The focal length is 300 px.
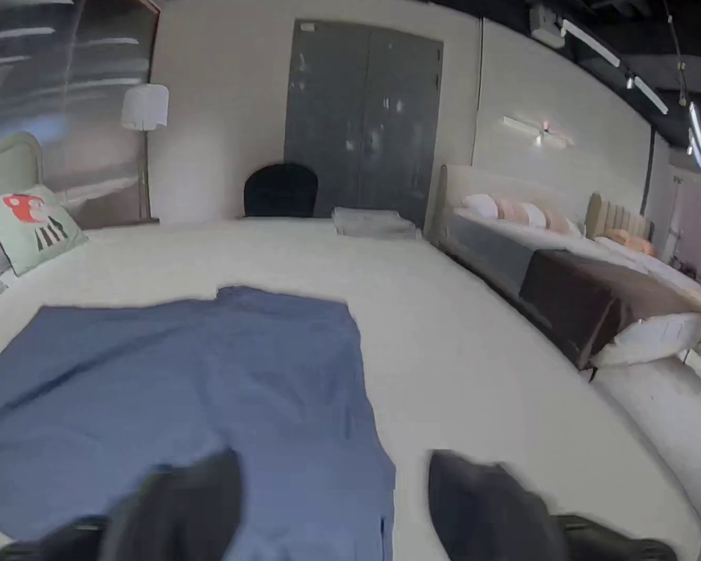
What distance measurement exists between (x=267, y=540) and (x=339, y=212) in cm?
125.3

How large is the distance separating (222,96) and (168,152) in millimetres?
702

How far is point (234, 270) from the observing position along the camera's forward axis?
25.53 inches

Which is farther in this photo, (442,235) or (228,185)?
(442,235)

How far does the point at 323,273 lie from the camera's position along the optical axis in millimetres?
669

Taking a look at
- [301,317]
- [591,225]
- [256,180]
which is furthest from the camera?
[591,225]

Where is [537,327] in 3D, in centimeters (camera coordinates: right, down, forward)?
(108.8, 24.0, 149.7)

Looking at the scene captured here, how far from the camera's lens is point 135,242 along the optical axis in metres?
0.889

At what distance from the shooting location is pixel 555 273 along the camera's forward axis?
136.1 centimetres

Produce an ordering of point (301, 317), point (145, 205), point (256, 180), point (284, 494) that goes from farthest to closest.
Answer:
point (145, 205) > point (256, 180) > point (301, 317) > point (284, 494)

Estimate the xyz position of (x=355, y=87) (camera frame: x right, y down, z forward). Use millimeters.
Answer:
(59, -1816, 2440)

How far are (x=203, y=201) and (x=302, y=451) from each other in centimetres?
279.3

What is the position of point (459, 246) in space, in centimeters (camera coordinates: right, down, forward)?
(94.9, -31.3, 251.1)

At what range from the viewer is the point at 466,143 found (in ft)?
9.030

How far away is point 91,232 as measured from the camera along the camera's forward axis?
3.590 feet

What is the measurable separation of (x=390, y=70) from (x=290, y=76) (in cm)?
92.1

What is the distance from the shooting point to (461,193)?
106.26 inches

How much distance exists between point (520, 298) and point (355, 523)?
1.802 m

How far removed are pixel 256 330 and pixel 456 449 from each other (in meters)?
0.300

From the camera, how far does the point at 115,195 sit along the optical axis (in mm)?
1867

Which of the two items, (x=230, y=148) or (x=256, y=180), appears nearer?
(x=256, y=180)

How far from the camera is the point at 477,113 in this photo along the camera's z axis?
2.629 meters

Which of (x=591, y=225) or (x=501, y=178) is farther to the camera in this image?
(x=591, y=225)
